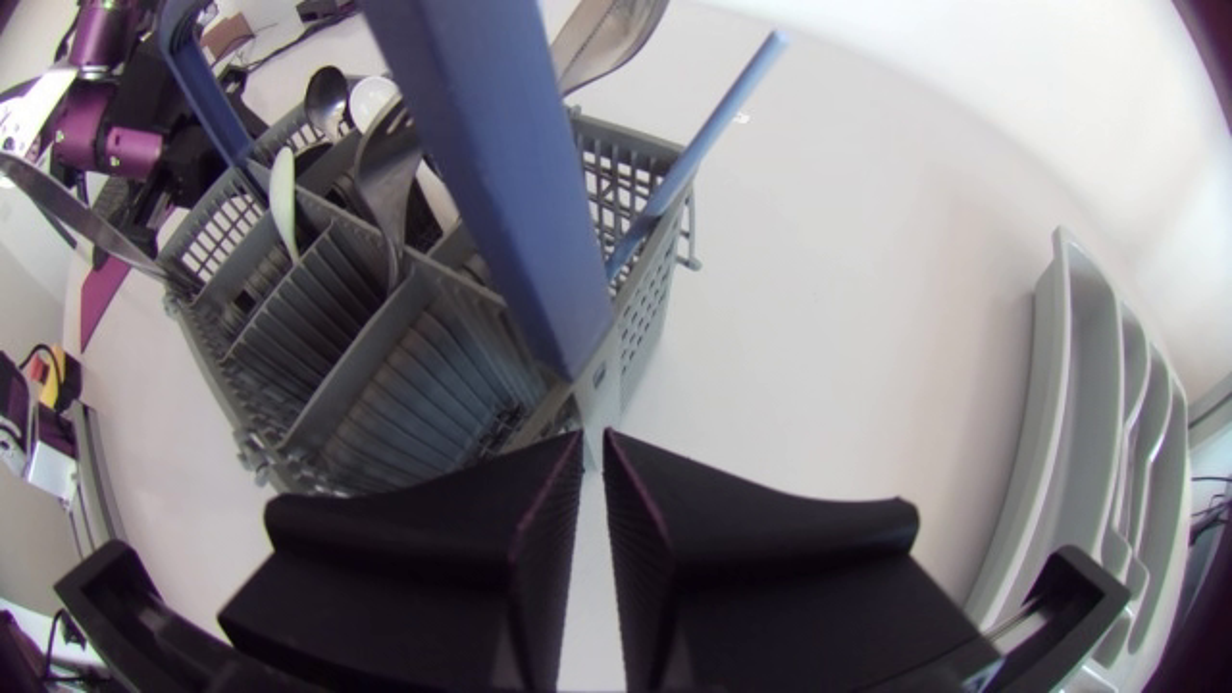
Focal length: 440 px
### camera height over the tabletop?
20.7 cm

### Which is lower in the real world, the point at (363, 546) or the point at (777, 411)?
the point at (777, 411)

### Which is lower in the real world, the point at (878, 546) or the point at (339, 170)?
the point at (339, 170)

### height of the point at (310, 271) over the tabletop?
10.3 cm

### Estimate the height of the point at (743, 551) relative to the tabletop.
16.1 cm

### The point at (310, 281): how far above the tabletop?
10.2 cm

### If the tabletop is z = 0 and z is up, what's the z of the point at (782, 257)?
0.0 cm

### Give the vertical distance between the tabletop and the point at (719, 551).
16.1 cm

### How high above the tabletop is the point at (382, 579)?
16.1 cm

